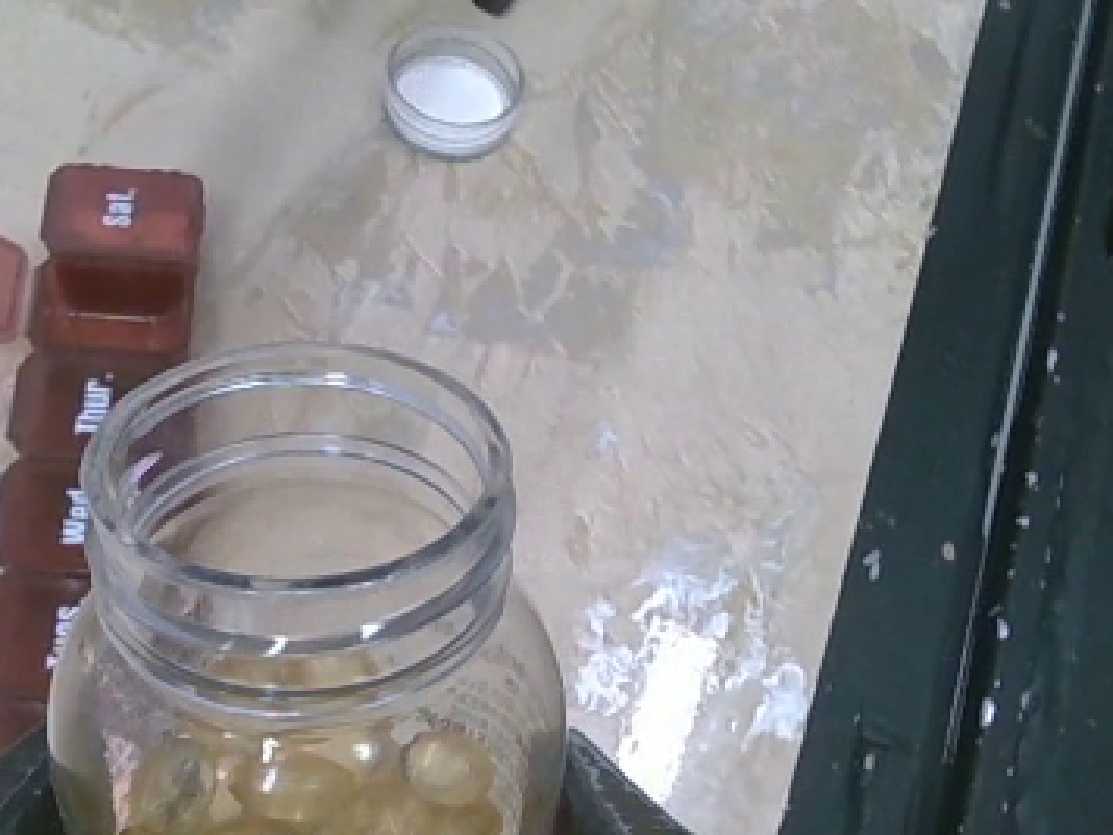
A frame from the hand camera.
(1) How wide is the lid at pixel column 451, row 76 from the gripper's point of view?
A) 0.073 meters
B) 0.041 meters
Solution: B)
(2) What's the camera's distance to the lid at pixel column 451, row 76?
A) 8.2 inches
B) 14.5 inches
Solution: B)
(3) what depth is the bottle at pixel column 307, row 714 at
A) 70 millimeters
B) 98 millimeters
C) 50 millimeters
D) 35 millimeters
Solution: B)
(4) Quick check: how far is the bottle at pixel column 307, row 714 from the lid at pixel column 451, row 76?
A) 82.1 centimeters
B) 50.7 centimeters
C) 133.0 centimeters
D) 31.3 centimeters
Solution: D)
